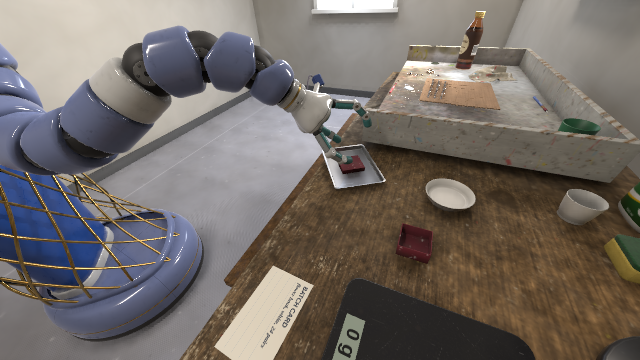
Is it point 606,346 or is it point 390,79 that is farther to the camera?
point 390,79

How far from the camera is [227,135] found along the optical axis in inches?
89.64

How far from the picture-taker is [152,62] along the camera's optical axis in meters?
0.33

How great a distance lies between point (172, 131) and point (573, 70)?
2.77 meters

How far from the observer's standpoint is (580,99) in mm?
601

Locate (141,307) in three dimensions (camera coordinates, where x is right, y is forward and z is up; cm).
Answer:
(-68.8, 90.2, -49.1)

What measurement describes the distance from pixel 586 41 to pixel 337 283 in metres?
1.45

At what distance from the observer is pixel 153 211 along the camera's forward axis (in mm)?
1150

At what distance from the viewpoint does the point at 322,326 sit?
0.31 meters

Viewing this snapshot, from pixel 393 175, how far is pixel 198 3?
2.66 meters

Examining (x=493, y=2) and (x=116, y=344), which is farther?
(x=493, y=2)

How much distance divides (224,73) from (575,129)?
26.86 inches

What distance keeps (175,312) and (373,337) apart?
1079 millimetres

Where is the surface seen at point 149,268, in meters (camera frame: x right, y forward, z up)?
(-0.680, 0.934, -0.353)

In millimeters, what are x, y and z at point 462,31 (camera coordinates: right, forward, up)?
(1334, 2190, 1390)

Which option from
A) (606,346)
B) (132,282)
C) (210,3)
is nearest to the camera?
(606,346)

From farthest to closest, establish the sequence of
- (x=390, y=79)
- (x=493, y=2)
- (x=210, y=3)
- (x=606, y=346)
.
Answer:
(x=210, y=3) > (x=493, y=2) > (x=390, y=79) > (x=606, y=346)

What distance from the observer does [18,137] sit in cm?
35.6

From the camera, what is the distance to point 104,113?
0.34 meters

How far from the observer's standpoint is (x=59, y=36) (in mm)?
1432

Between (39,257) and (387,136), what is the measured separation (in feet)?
3.80

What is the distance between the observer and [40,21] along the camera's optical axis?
1.35 m

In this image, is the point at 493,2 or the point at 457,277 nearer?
the point at 457,277
